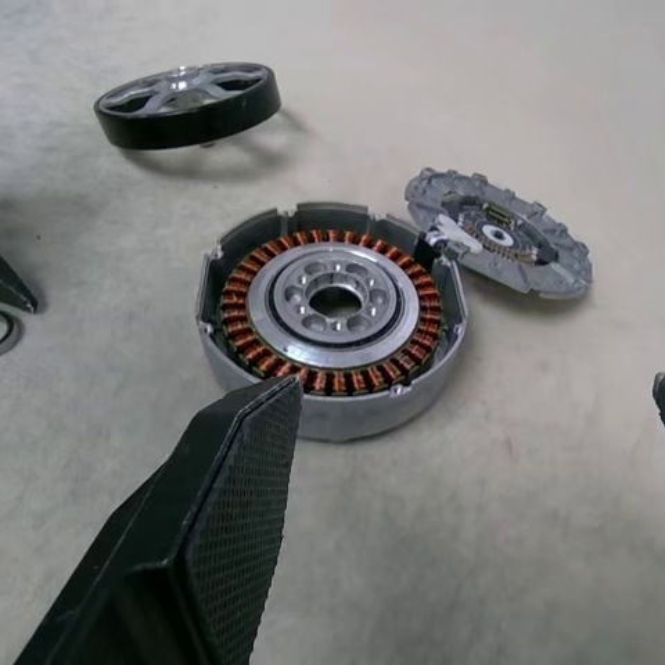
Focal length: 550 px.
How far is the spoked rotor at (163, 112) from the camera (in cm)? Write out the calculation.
Actual span ~ 7.6 cm
Opposite edges: (101, 128), (276, 84)
Span in the image = sqrt((276 - 101)**2 + (128 - 84)**2) = 180 px
Depth = focal length * actual span / span in the image = 550 * 7.6 / 180 = 23.2 cm
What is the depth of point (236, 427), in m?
0.074
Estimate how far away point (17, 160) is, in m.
0.234
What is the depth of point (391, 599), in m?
0.150
